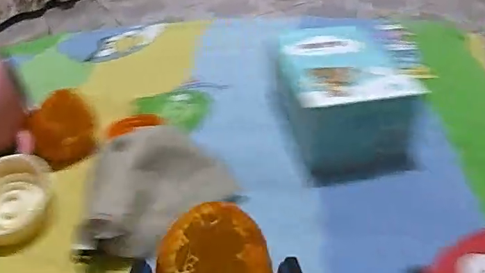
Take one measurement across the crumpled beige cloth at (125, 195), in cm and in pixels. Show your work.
Physical size ≈ 8.3 cm
Edges: (77, 227), (200, 146)
Size in pixels = √((200 - 77)² + (227 - 146)²) = 147 px
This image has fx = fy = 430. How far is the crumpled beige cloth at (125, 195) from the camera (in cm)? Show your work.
Distance from the camera = focal length × physical size / size in pixels = 430 × 8.3 / 147 = 24.3 cm
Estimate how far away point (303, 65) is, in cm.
26.0
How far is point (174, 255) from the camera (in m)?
0.116
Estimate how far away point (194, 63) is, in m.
0.371
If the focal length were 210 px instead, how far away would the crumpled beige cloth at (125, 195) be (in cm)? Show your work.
Distance from the camera = focal length × physical size / size in pixels = 210 × 8.3 / 147 = 11.9 cm
